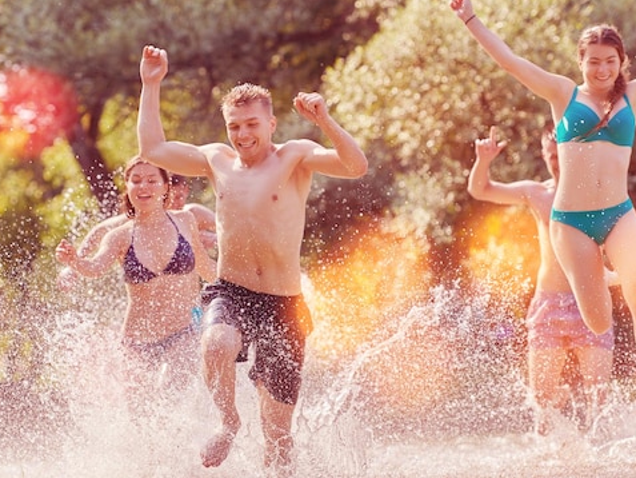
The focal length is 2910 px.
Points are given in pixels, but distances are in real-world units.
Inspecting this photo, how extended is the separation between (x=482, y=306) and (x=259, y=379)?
46.5ft

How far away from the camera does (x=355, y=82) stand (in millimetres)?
30053

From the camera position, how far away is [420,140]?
29.1m

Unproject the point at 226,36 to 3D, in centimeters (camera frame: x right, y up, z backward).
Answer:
(-120, 263, -3778)

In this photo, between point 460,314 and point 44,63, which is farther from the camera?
point 44,63

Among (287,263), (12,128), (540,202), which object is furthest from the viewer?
(12,128)

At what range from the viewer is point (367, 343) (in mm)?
24745

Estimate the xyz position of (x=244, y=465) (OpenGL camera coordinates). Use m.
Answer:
(-0.34, -1.04, -13.34)

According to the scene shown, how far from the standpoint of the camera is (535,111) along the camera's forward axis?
2794 centimetres

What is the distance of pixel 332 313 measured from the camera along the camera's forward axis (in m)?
27.8

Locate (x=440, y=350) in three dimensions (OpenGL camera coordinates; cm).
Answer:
(128, -116, -3041)

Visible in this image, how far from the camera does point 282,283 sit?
1282 centimetres

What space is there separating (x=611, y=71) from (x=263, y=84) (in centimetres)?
2636

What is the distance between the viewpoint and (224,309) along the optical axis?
12613 millimetres

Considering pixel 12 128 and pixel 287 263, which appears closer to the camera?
pixel 287 263

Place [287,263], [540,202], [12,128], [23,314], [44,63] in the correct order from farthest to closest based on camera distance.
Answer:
[12,128] > [44,63] > [23,314] > [540,202] > [287,263]

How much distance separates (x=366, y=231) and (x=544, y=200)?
50.6ft

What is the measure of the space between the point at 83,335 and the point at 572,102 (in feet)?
12.0

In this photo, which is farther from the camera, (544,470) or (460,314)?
(460,314)

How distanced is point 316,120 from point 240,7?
86.9 feet

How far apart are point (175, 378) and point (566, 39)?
14.0 m

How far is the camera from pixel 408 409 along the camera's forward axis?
73.8 ft

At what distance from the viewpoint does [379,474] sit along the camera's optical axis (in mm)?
13035
